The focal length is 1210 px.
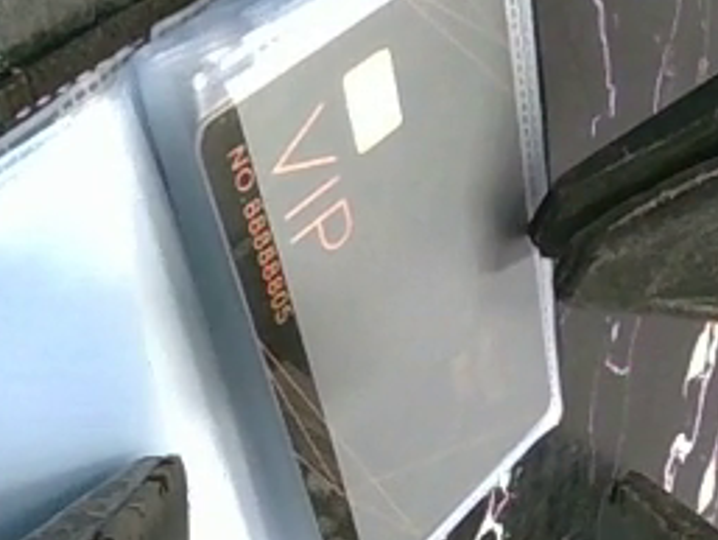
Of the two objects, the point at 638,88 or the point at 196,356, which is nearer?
the point at 196,356

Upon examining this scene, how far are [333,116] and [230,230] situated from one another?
0.064 feet

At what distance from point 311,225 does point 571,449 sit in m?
0.149

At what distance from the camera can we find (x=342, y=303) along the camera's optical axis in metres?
0.156

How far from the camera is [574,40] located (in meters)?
0.231

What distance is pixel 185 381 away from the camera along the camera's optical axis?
5.60 inches

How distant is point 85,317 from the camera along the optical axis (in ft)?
0.423

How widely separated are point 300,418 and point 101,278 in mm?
38

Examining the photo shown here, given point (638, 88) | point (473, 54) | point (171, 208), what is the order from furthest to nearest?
1. point (638, 88)
2. point (473, 54)
3. point (171, 208)

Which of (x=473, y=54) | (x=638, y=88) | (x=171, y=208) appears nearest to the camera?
(x=171, y=208)

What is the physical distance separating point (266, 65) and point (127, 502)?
50mm

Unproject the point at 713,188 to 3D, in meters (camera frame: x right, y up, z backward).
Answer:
(0.049, 0.011, -0.166)

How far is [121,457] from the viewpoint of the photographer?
13.7cm

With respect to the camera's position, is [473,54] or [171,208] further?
[473,54]

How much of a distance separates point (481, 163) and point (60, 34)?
64mm

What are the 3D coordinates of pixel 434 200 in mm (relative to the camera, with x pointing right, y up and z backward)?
(10, 9, -165)

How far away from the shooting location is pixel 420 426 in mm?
178

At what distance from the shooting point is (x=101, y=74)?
0.431 ft

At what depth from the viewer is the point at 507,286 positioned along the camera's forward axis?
0.186m

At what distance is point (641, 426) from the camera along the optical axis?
0.314m

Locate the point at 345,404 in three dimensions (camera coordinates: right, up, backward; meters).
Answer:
(-0.002, -0.018, -0.163)

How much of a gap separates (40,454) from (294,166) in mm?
43
